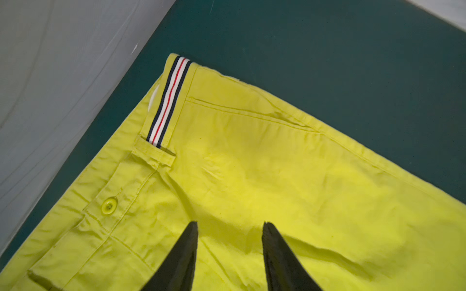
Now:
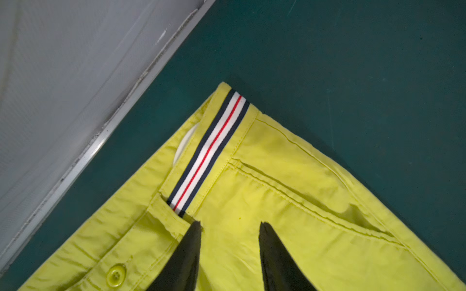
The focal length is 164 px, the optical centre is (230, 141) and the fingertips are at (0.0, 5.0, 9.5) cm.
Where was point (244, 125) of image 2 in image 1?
[190, 72]
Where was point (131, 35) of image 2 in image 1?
[113, 45]
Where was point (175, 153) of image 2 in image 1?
[148, 105]
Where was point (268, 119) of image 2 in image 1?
[205, 67]
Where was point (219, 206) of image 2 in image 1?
[184, 132]
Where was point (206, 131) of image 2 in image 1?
[166, 83]
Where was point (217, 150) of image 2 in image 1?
[175, 93]
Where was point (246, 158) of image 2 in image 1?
[196, 94]
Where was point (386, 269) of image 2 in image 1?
[311, 149]
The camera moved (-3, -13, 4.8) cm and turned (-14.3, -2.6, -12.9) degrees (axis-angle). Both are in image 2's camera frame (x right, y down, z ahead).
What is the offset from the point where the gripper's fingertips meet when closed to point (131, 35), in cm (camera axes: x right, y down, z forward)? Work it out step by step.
Same point in image 1: (113, 45)
Lens distortion: small
Without the rotation = (113, 45) rotated by (14.3, 2.6, 12.9) degrees = (132, -47)
Disparity in y = -47 - 35 = -82 px
Pixels from centre = -47 - 141 = -188 px
Depth = (focal length · move down - pixels from centre · move ahead) / disparity = (164 · (-13) - (-188) · 4.8) / (-82) = (-2132 - (-902.4)) / (-82) = -1229.6 / (-82) = 15.0 cm
Right of the camera ≈ -9.1 cm
Down from the camera ≈ -9.1 cm
Offset = (right, down, depth) - fingertips = (-9.1, -9.1, 15.0) - (0.0, 5.0, 9.5) = (-9.1, -14.1, 5.5) cm
Between the fingers? no
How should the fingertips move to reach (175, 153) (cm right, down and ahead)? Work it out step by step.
Same point in image 1: (148, 105)
Lens distortion: small
Without the rotation = (148, 105) rotated by (14.3, 2.6, 12.9) degrees = (165, 41)
Disparity in y = 41 - 153 = -112 px
Pixels from centre = 41 - 141 = -100 px
Depth = (focal length · move down - pixels from centre · move ahead) / disparity = (164 · (-13) - (-100) · 4.8) / (-112) = (-2132 - (-480)) / (-112) = -1652 / (-112) = 14.8 cm
Right of the camera = (x - centre x) · depth / focal length = (175 - 230) · 14.8 / 164 = -5.0 cm
Down from the camera = (y - centre y) · depth / focal length = (153 - 141) · 14.8 / 164 = 1.1 cm
Offset = (right, down, depth) - fingertips = (-5.0, 1.1, 14.8) - (0.0, 5.0, 9.5) = (-5.0, -3.9, 5.3) cm
Between the fingers? no
